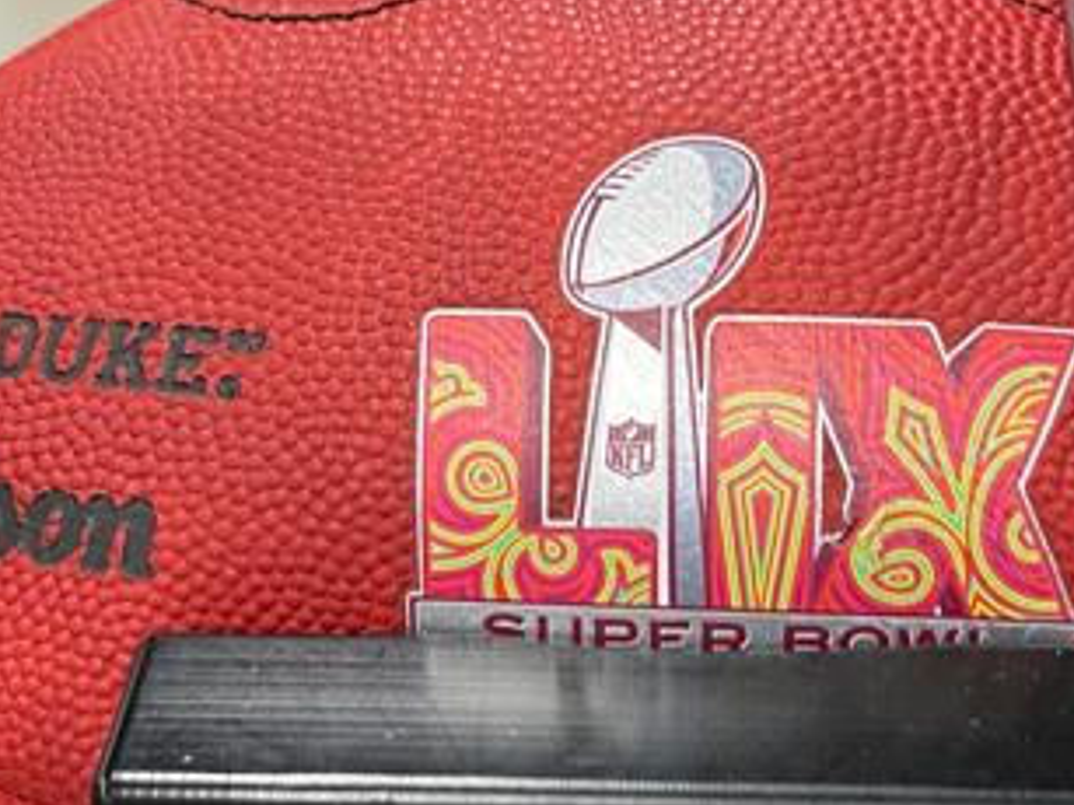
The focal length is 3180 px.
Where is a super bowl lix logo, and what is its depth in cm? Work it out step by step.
Pixel: (732, 453)
Opposite edges: (418, 404), (1026, 502)
Size in the image = sqrt((1026 - 418)**2 + (502 - 404)**2) = 616 px
Physical size ~ 7.2 cm
Depth = focal length * physical size / size in the image = 3180 * 7.2 / 616 = 37.2 cm
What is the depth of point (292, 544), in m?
0.376
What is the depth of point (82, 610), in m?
0.380
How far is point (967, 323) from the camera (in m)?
0.376
